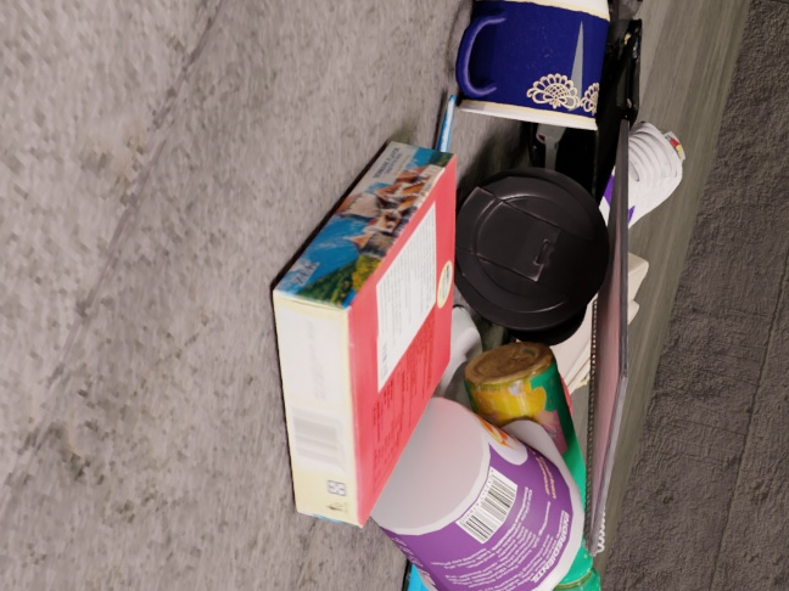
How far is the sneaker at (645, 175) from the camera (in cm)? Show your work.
Edges: (672, 132), (629, 224)
True size parallel to the image plane ≈ 9.3 cm
Apparent size = √((672 − 629)² + (224 − 132)²) = 102 px
Focal length ≈ 1120 px
Distance = focal length × true size ÷ apparent size = 1120 × 9.3 ÷ 102 = 102.1 cm
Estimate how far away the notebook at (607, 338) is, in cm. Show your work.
Edges: (621, 120), (599, 556)
True size parallel to the image plane ≈ 29.4 cm
Apparent size = √((621 − 599)² + (556 − 120)²) = 437 px
Distance = focal length × true size ÷ apparent size = 1120 × 29.4 ÷ 437 = 75.4 cm
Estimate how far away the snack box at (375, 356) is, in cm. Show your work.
Edges: (375, 157), (362, 524)
True size parallel to the image plane ≈ 18.9 cm
Apparent size = √((375 − 362)² + (524 − 157)²) = 367 px
Distance = focal length × true size ÷ apparent size = 1120 × 18.9 ÷ 367 = 57.7 cm
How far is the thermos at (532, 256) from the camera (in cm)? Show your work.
Edges: (532, 168), (532, 339)
True size parallel to the image plane ≈ 12.5 cm
Apparent size = 339 − 168 = 171 px
Distance = focal length × true size ÷ apparent size = 1120 × 12.5 ÷ 171 = 81.9 cm
